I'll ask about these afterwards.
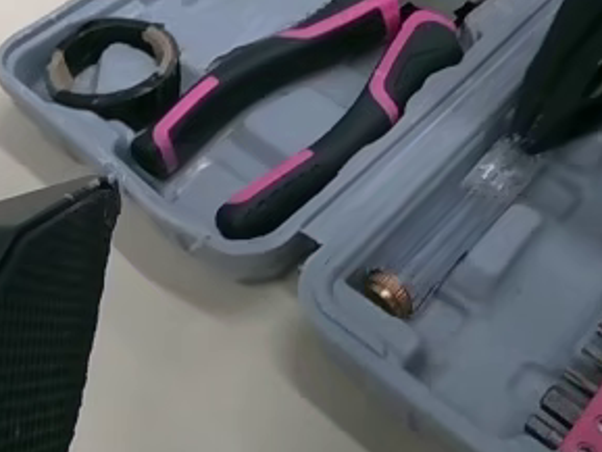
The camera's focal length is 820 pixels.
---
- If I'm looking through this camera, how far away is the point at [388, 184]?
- 21.6 cm
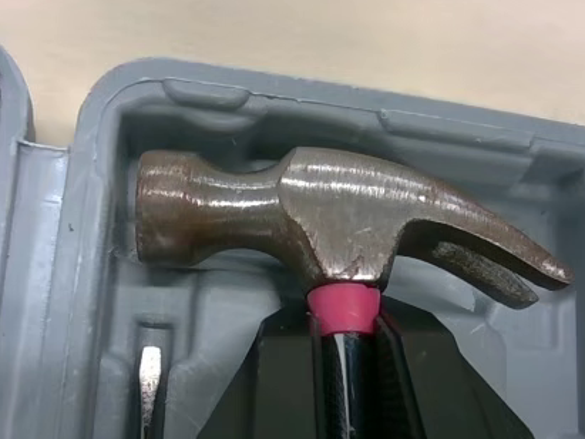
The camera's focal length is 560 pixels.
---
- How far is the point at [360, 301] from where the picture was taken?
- 9.0 cm
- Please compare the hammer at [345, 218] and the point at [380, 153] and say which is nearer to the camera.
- The hammer at [345, 218]
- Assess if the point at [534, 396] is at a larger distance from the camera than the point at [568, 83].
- No
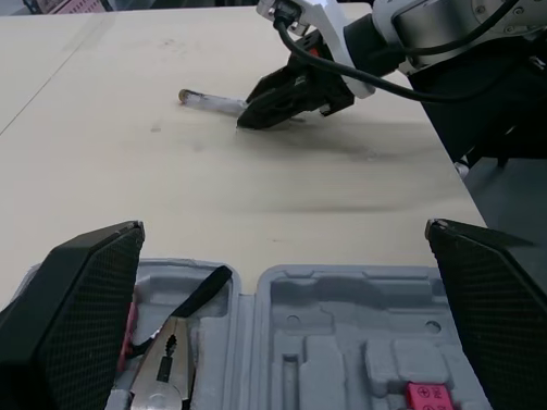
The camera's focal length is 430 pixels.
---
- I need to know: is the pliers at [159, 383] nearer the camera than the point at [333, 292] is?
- Yes
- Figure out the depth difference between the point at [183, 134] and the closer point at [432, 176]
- 5.1 cm
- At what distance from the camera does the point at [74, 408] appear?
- 6.5 cm
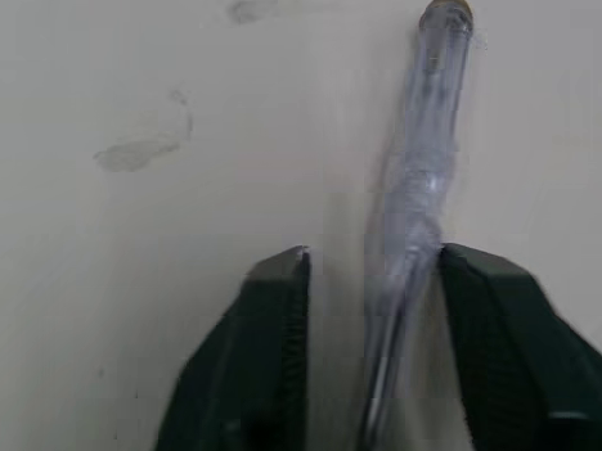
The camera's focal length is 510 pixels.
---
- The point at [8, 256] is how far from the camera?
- 10.9 cm
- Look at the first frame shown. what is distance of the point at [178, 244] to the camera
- 22.3 cm
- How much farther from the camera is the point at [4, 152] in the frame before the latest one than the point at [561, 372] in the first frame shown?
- 17.3 cm
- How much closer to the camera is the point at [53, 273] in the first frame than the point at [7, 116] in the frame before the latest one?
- 33.3 cm
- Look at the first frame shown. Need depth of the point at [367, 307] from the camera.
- 19.6 cm
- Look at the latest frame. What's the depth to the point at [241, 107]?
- 12.1 cm
